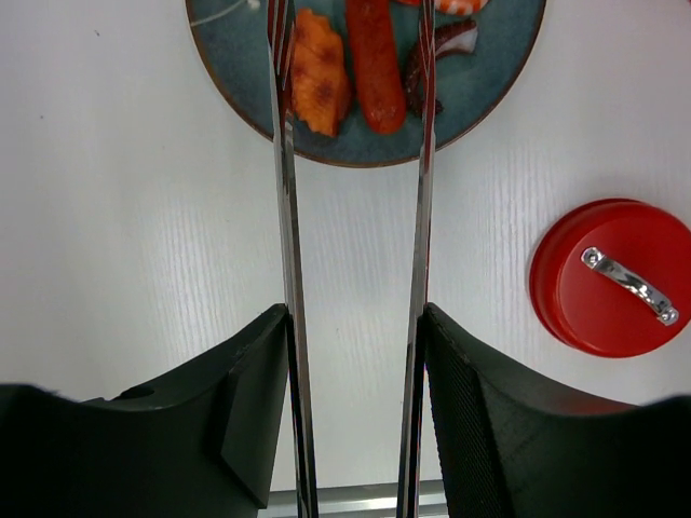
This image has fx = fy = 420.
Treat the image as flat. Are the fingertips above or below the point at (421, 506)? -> Above.
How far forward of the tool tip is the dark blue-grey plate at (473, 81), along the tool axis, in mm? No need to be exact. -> 169 millimetres.
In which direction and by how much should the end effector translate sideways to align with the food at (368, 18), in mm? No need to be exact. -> Right 7 millimetres.
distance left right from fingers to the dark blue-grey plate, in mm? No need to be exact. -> Right 72 millimetres.
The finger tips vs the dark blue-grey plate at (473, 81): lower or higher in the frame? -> Lower.
